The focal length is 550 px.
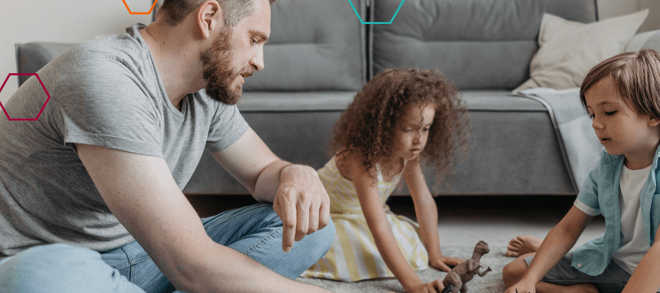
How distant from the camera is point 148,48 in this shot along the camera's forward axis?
2.61ft

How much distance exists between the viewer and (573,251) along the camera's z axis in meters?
1.15

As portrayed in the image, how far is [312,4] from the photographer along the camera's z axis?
226cm

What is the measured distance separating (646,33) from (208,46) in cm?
160

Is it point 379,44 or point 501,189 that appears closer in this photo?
point 501,189

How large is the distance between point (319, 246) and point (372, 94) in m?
0.50

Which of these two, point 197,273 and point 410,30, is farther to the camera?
point 410,30

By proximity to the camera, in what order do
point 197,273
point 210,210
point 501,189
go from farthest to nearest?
point 210,210 → point 501,189 → point 197,273

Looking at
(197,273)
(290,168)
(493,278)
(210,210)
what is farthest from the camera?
(210,210)

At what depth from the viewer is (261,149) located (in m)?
1.05

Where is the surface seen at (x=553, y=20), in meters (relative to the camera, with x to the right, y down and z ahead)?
(0.89, -0.50, 2.14)

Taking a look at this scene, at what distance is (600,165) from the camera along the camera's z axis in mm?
1081

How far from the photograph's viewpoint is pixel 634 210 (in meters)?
1.02

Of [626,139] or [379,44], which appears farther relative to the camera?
[379,44]

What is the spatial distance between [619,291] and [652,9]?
1838mm

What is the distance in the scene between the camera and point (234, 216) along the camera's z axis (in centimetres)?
102

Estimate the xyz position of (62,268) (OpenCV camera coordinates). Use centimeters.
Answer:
(-29, 13, 62)

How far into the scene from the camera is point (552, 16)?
7.08 ft

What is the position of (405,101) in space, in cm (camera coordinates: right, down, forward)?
(18, -11, 129)

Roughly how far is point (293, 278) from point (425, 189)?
1.74 ft

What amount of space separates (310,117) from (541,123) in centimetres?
69

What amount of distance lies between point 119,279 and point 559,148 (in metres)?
1.32

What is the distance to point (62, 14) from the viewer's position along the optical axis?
263 centimetres
